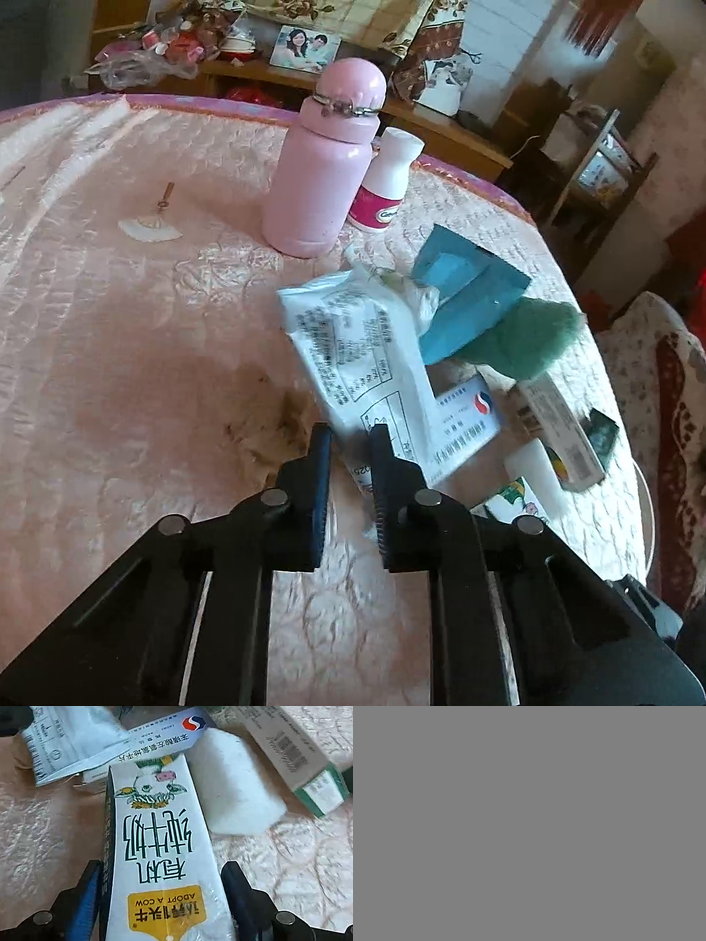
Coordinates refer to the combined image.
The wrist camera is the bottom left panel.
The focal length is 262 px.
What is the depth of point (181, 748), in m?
0.186
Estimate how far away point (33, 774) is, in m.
0.237
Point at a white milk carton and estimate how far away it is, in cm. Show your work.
Pixel: (165, 860)
Edge pixels: (102, 878), (215, 861)
Apparent size = √((215 − 102)² + (878 − 861)²) = 114 px
Actual size ≈ 4.6 cm
Distance = focal length × actual size / apparent size = 262 × 4.6 / 114 = 10.6 cm
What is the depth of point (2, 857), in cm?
18.1
